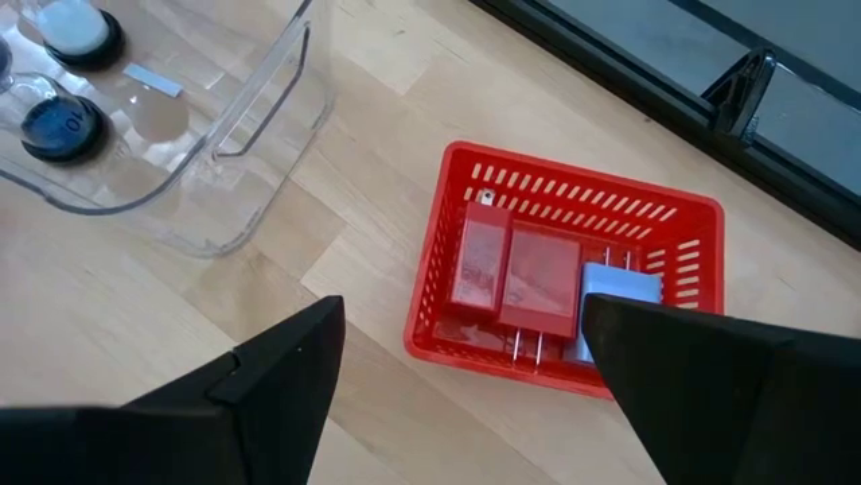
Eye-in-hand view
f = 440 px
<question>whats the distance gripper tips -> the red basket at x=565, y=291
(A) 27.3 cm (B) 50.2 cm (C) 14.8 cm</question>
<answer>(C) 14.8 cm</answer>
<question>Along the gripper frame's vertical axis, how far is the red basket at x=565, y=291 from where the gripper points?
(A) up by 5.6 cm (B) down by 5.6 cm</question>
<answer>(B) down by 5.6 cm</answer>
